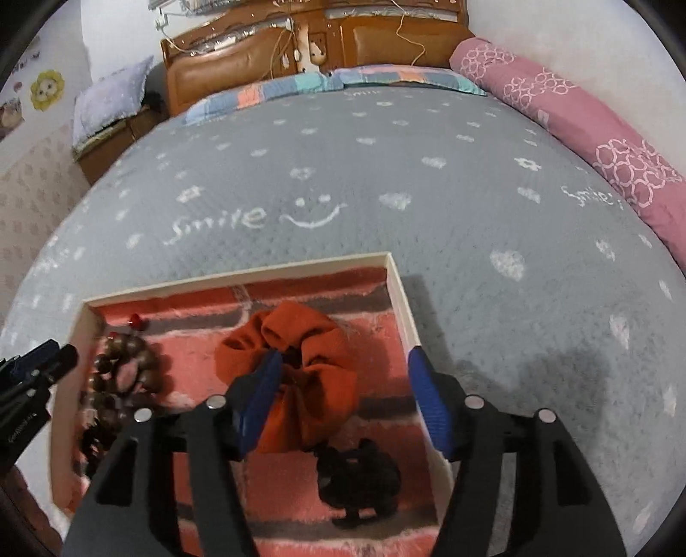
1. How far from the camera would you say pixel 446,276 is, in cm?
21.6 centimetres
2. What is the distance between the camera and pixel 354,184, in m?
0.330 metres
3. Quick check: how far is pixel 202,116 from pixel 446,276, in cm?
112.1 centimetres
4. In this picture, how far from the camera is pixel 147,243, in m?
0.299 metres
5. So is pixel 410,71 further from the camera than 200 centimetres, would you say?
no
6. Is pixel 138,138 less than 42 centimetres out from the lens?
no
